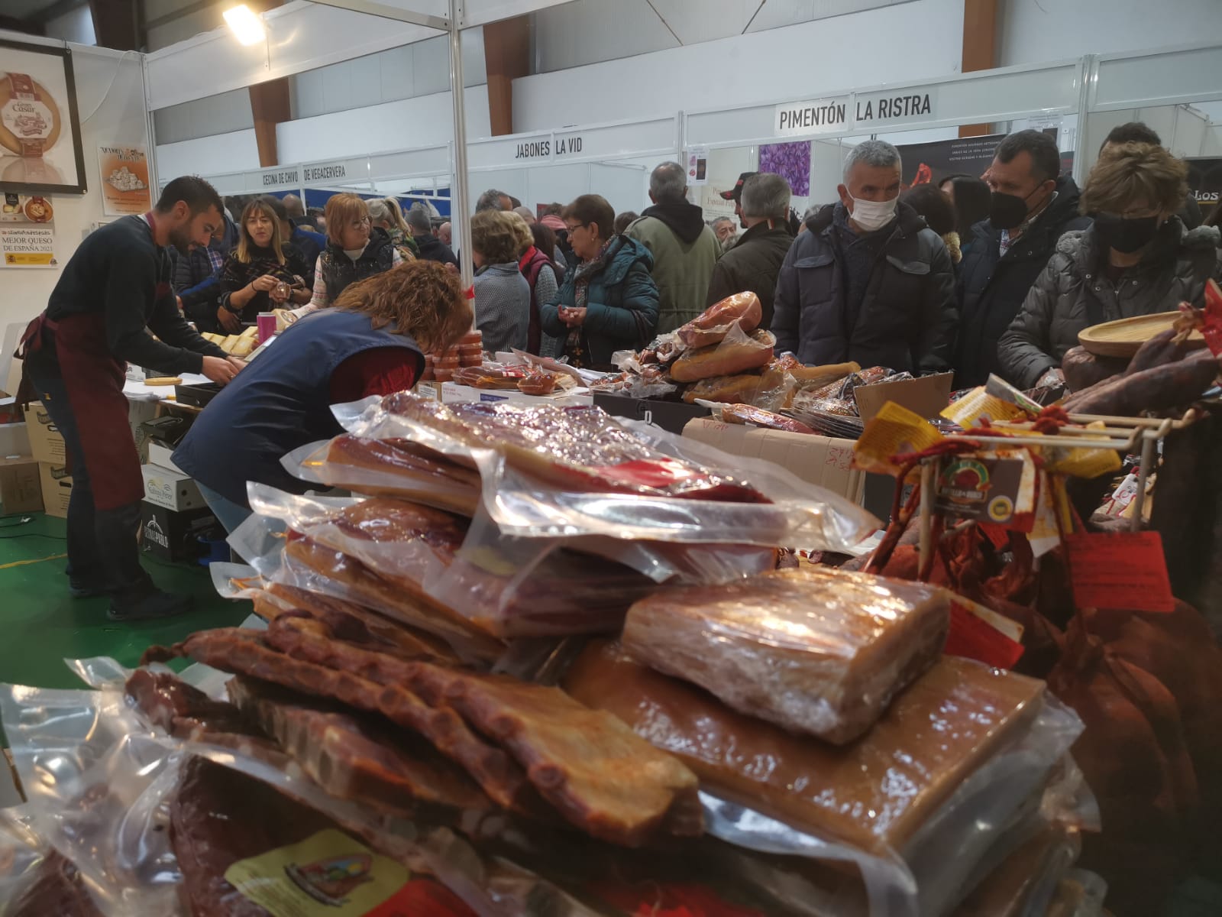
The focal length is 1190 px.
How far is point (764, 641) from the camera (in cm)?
93.4
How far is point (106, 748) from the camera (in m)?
1.121
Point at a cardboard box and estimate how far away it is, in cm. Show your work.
Location: (788, 454)
Endpoints: (688, 423), (864, 476)
Span in the image = sqrt((864 - 688)^2 + (476 - 423)^2) = 184 px
Physical span ≈ 27.8 cm
Distance = focal length * physical span / span in the image = 1190 * 27.8 / 184 = 179.8 cm
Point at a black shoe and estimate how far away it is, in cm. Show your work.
Location: (150, 607)
Endpoints: (107, 611), (195, 602)
Span in the image = sqrt((195 - 107)^2 + (611 - 602)^2) = 88 px
Physical span ≈ 24.4 cm
Distance = focal length * physical span / span in the image = 1190 * 24.4 / 88 = 330.0 cm
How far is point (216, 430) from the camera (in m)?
2.324
